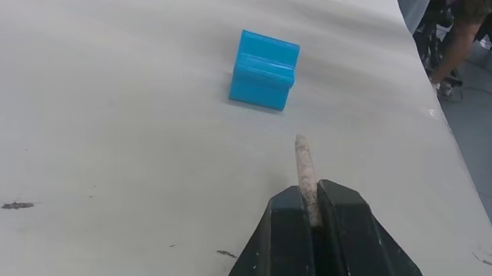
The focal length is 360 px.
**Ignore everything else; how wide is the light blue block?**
3 centimetres

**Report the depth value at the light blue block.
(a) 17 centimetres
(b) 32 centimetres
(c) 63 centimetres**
a

